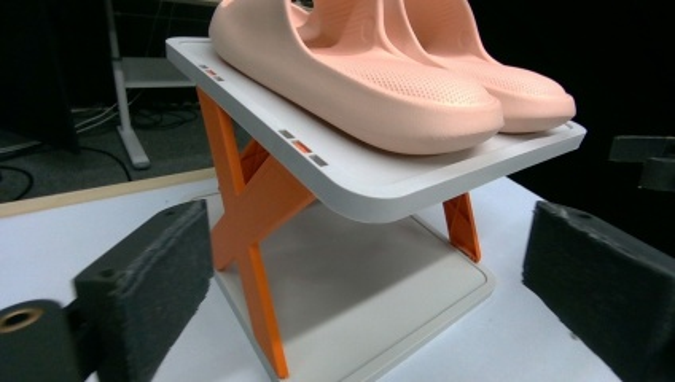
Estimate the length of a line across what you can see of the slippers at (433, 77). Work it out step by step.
Real size ≈ 19.5 cm
Opposite edges: (249, 77), (545, 77)
Apparent size = 545 - 249 = 296 px
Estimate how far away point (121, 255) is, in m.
0.063
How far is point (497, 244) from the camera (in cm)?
42.2
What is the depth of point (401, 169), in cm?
16.0
